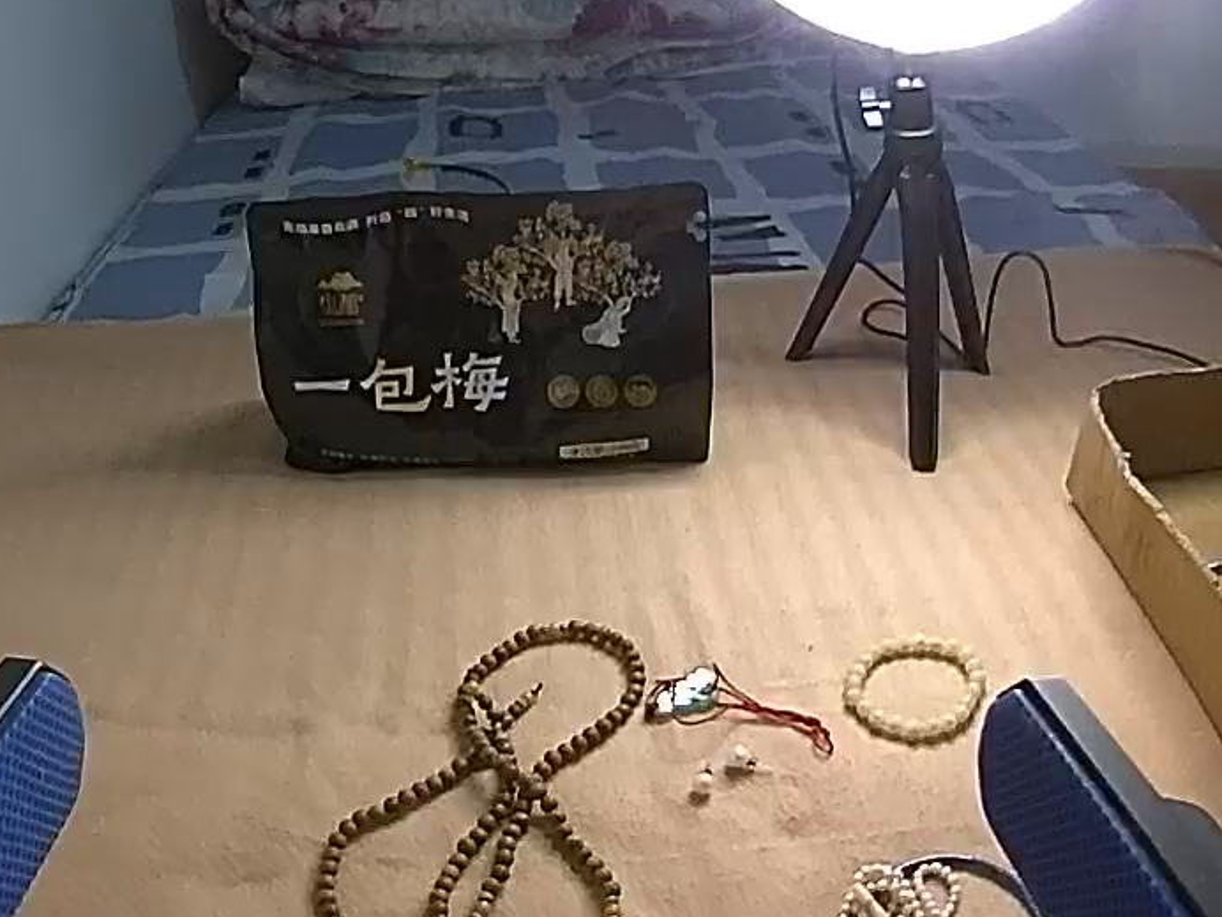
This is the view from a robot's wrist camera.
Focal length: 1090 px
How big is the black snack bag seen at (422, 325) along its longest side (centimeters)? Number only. 24
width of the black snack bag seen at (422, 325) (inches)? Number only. 6
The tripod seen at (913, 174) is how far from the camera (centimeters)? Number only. 55
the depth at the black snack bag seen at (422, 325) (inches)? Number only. 22
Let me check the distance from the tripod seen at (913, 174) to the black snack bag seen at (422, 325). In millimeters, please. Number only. 273
